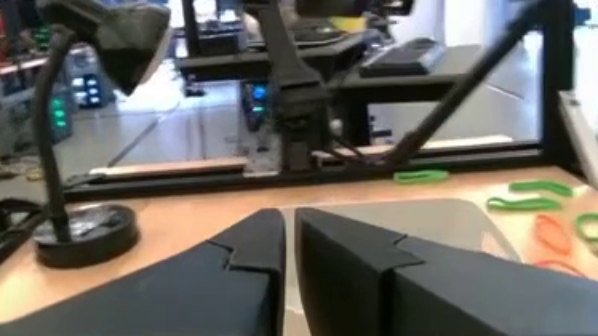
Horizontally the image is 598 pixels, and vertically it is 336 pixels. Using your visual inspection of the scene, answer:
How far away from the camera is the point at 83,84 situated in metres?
4.81

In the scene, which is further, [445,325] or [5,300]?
[5,300]

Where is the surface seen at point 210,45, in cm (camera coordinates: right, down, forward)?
(-24.9, -34.1, 140.8)

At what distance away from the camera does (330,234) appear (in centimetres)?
8.9

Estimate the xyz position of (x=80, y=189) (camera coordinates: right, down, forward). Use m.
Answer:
(-0.343, 0.034, 0.780)

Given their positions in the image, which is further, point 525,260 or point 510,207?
point 510,207

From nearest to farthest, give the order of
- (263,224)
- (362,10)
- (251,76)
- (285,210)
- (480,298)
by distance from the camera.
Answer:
(480,298)
(263,224)
(362,10)
(285,210)
(251,76)

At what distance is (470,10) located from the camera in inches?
160.54

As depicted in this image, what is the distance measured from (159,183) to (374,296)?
0.74 meters

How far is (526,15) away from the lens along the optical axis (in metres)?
0.72

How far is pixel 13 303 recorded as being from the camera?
0.51 metres

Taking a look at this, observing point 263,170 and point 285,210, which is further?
point 263,170

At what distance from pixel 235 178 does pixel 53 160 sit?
0.883 feet

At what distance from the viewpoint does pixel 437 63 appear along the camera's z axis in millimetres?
1323

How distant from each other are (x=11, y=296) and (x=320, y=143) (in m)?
0.47

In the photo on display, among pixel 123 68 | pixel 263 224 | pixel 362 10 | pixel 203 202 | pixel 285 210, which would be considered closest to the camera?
pixel 263 224

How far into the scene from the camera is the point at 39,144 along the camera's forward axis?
591 millimetres

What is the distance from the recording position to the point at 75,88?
4.80 m

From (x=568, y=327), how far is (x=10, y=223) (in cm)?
79.1

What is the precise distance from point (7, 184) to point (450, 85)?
11.571 ft

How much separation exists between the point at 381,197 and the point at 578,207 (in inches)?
8.79

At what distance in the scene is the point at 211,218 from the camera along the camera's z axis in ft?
2.25

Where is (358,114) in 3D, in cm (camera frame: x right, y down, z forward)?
(14.4, -13.5, 131.1)
